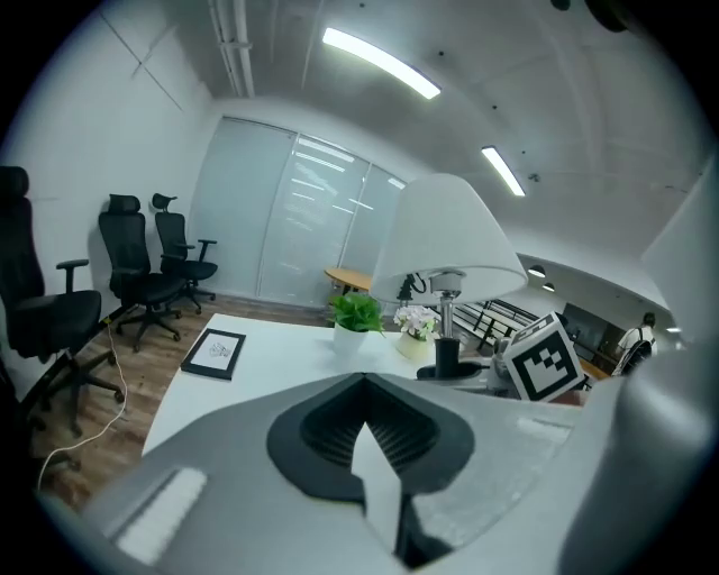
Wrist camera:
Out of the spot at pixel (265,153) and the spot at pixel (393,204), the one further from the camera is the spot at pixel (393,204).
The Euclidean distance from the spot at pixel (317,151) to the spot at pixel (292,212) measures eighty-nine centimetres.
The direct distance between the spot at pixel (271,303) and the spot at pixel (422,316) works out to two hundred twenty-two centimetres.
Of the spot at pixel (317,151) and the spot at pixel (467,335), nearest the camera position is the spot at pixel (317,151).
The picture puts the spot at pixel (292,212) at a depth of one hundred ninety-six centimetres.
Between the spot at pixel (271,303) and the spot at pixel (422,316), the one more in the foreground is the spot at pixel (422,316).
